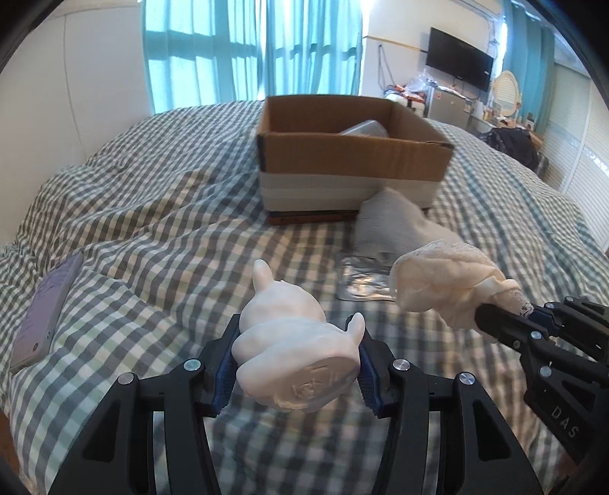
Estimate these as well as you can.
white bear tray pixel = white bear tray not visible
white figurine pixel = 293,343
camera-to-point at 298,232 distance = 258 millimeters
